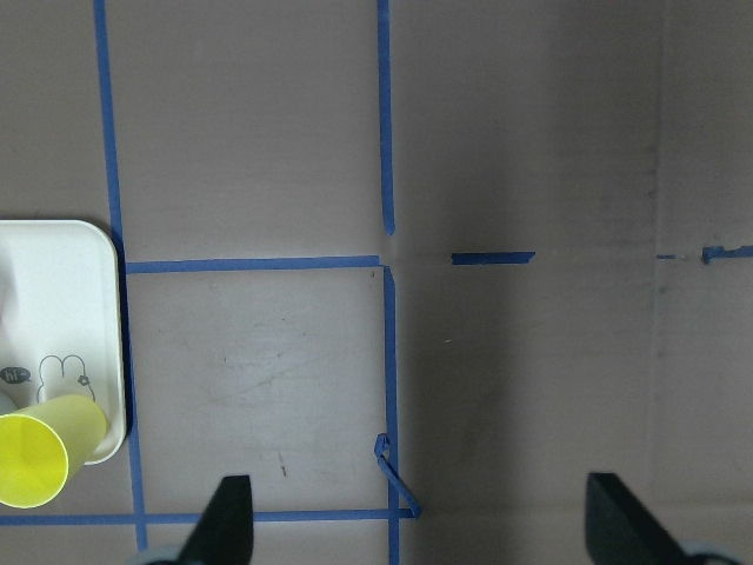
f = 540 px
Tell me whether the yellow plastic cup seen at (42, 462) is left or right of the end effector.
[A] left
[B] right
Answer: [A] left
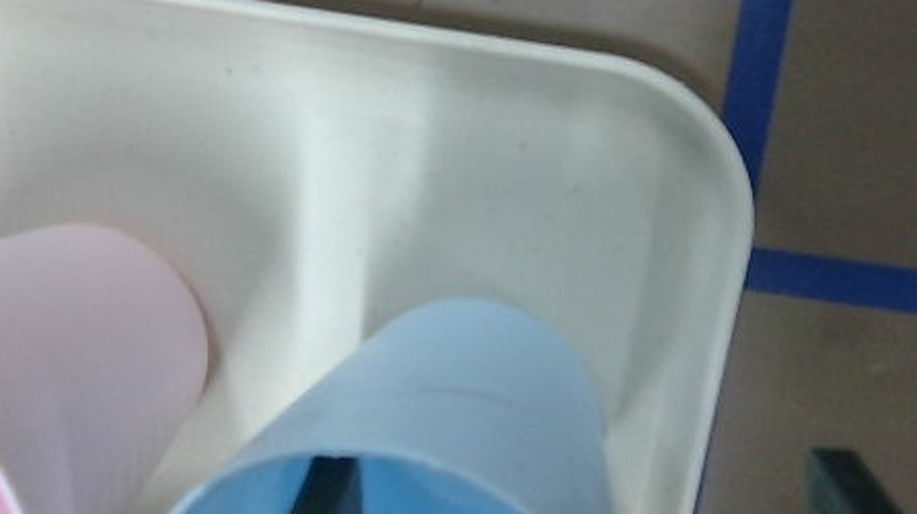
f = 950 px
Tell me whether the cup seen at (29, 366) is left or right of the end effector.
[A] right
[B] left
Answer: [B] left
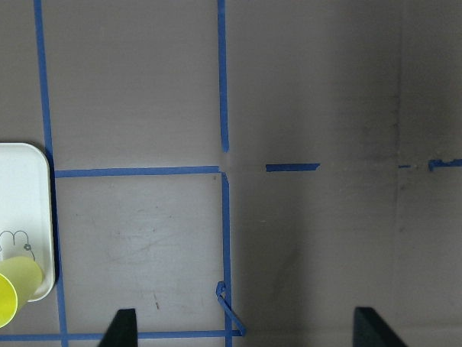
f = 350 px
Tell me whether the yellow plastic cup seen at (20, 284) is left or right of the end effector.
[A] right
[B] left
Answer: [B] left
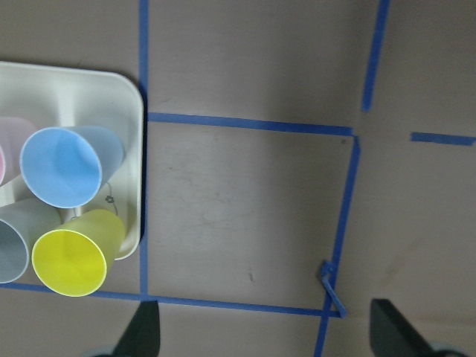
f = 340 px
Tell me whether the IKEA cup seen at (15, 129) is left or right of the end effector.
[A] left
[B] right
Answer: [A] left
